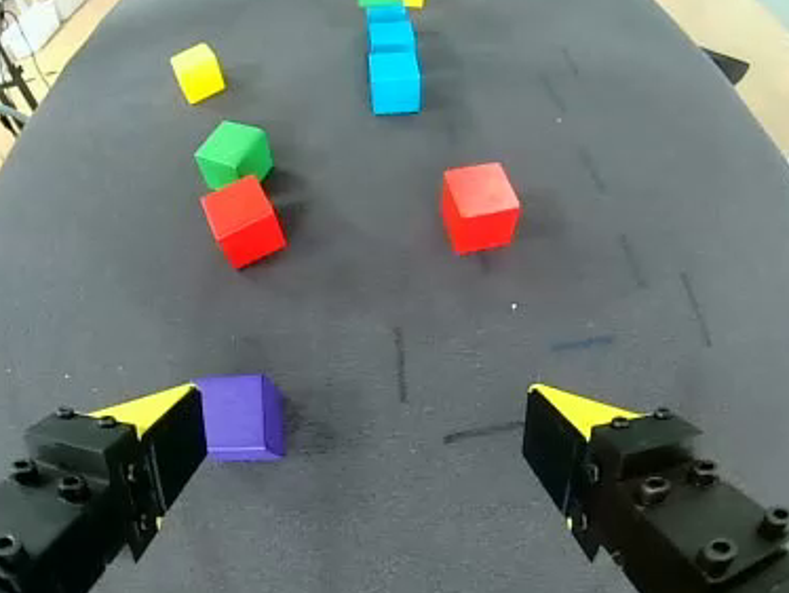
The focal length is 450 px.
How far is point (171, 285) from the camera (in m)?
0.217
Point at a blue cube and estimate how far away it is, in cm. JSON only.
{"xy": [393, 70], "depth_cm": 26.6}
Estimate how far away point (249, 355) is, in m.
0.195
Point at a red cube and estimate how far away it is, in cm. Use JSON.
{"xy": [482, 209], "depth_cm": 19.9}
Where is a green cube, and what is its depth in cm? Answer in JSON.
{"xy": [233, 155], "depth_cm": 22.8}
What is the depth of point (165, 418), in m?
0.088
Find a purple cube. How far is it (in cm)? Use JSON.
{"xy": [243, 404], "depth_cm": 15.1}
